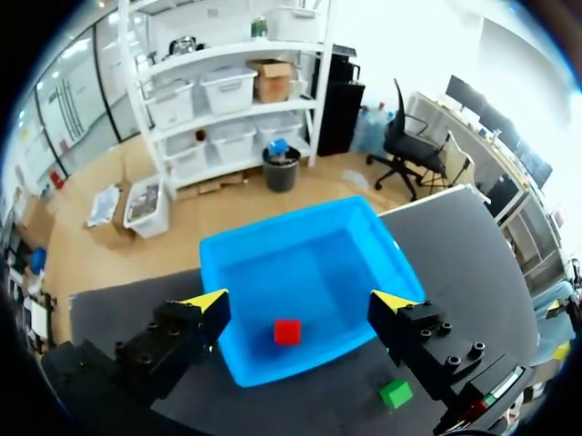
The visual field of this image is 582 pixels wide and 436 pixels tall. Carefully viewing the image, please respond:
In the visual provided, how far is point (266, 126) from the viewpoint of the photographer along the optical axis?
1233 millimetres

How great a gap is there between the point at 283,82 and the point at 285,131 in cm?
35.8

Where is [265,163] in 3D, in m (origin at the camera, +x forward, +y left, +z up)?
(1.125, 0.204, 0.364)

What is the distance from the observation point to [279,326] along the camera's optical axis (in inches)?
7.62

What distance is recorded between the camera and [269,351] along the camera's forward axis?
198mm

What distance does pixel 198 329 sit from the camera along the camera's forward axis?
0.244ft

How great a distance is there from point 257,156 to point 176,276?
3.886 ft

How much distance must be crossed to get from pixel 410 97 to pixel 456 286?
7.766 feet

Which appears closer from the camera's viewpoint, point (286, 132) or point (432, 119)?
point (286, 132)

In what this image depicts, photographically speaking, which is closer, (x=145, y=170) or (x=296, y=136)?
(x=296, y=136)

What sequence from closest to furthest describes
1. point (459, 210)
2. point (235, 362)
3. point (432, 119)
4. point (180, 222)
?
point (235, 362), point (459, 210), point (180, 222), point (432, 119)

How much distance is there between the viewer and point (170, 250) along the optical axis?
39.86 inches

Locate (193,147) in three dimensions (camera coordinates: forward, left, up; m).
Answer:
(1.008, 0.667, 0.471)

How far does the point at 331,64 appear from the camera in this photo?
3.513 ft

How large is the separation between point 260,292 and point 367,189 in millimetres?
1372

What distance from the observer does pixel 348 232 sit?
12.09 inches

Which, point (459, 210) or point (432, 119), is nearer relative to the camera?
point (459, 210)

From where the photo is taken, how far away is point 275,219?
229mm

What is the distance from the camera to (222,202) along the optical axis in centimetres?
125.3

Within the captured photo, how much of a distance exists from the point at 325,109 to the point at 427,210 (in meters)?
1.20

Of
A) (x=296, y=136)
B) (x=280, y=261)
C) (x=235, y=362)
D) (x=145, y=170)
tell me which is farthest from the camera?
(x=145, y=170)

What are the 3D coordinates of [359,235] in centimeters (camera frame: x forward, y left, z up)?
(28.5, -9.3, -2.0)

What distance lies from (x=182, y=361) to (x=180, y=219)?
1.34m
